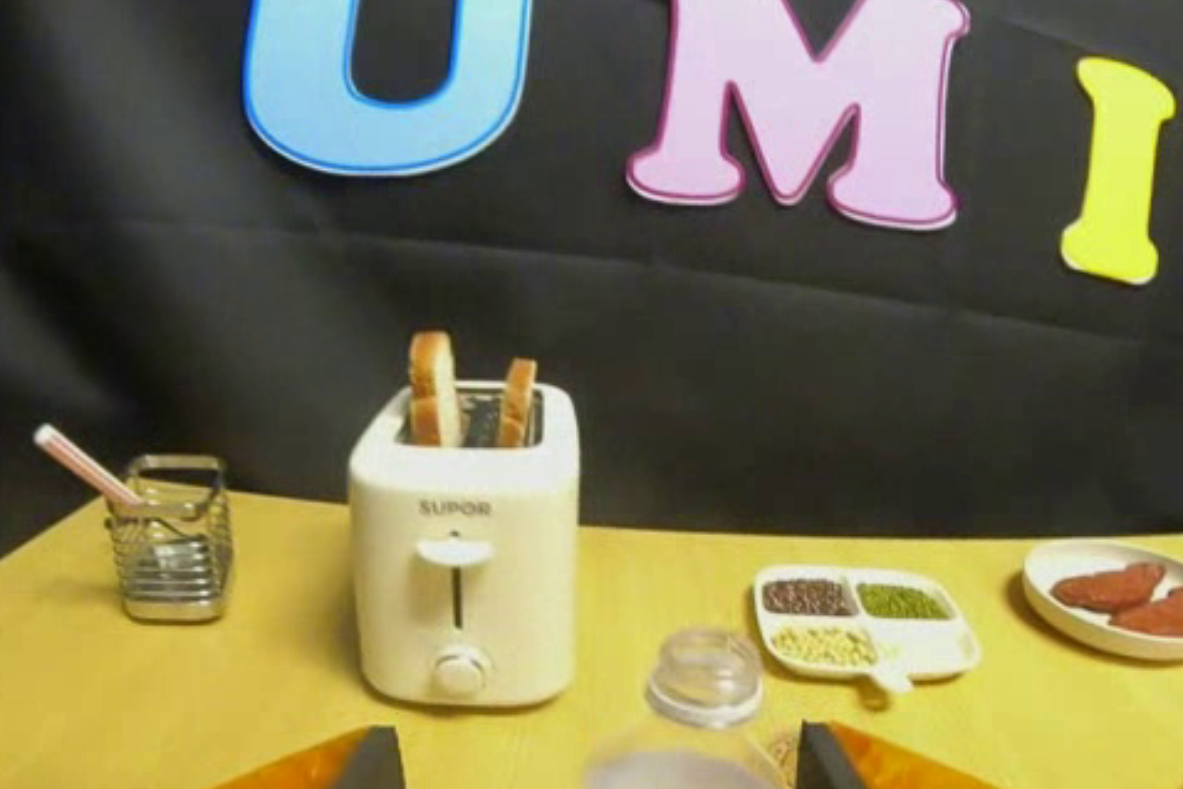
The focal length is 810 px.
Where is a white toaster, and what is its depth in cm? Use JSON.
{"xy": [459, 508], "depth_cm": 37.4}
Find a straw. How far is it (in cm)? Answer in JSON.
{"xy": [53, 441], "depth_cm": 36.7}
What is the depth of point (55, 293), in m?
0.650
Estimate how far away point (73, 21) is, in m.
0.591
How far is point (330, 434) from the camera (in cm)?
72.2
